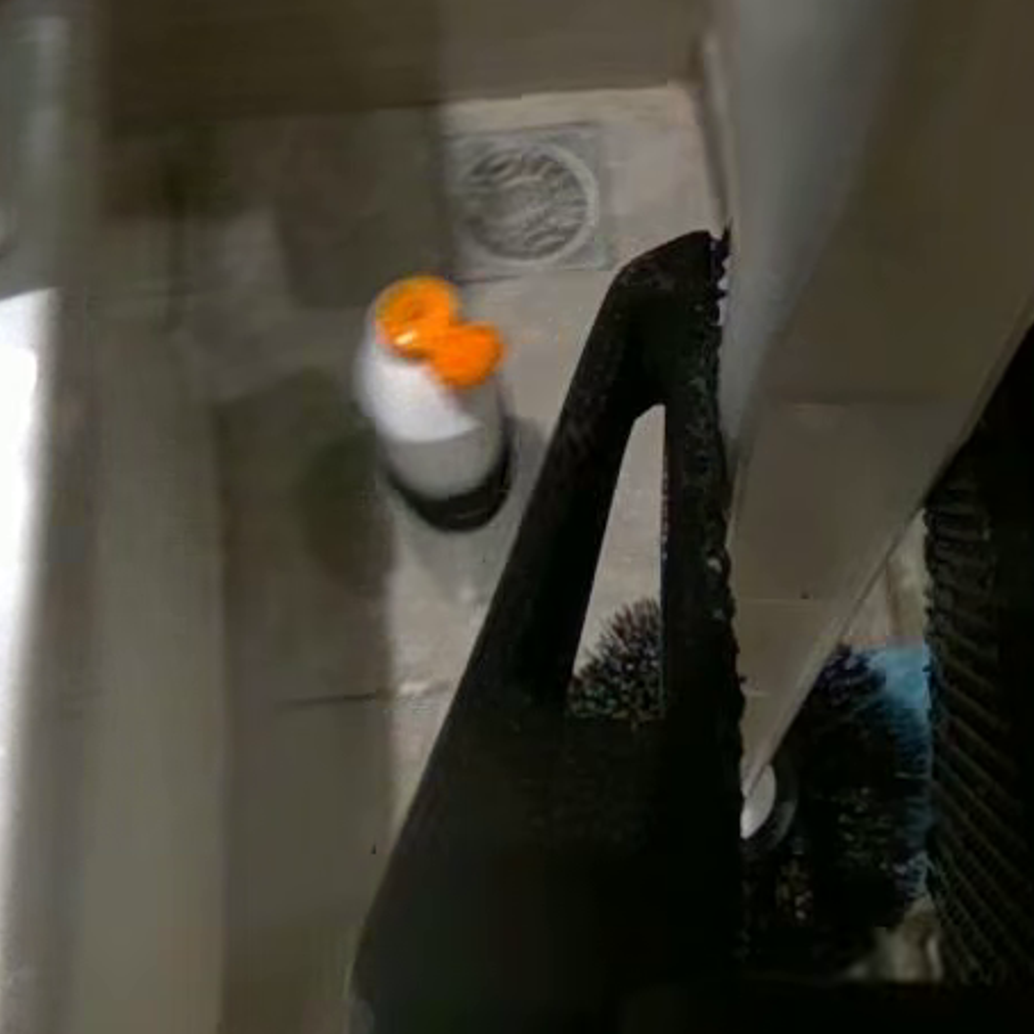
Width of the cleaner at pixel (x=429, y=358) please.
Roughly 5.7 cm
Estimate the distance from the camera to the cleaner at pixel (x=429, y=358).
Roughly 57.9 cm
